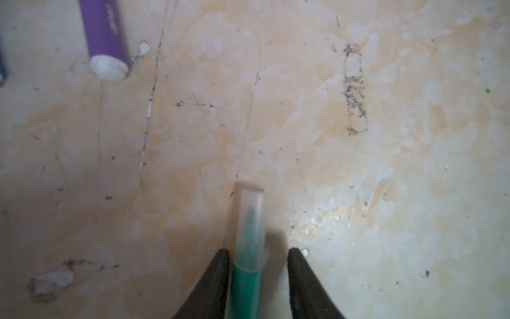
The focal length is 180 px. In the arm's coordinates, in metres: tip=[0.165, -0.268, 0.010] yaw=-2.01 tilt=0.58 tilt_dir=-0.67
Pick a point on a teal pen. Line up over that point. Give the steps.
Teal pen: at (250, 258)
Going straight down, the gripper lands at: (257, 257)
Error right in the picture ≈ -0.003 m
Error up in the picture ≈ 0.000 m
Picture right, in the arm's axes = (cos(yaw), sin(yaw)) = (cos(-2.01), sin(-2.01)) = (-0.425, -0.905)
Picture up, in the arm's axes = (-sin(yaw), cos(yaw)) = (0.905, -0.425)
Move = error right * picture right + error up * picture up = -0.003 * (-0.425, -0.905) + 0.000 * (0.905, -0.425) = (0.001, 0.003) m
New position = tip + move = (0.165, -0.268) + (0.001, 0.003) = (0.166, -0.265) m
Distance to move = sqrt(0.001^2 + 0.003^2) = 0.003 m
Lined up before the move (within 0.02 m)? 0.003 < 0.02, so yes
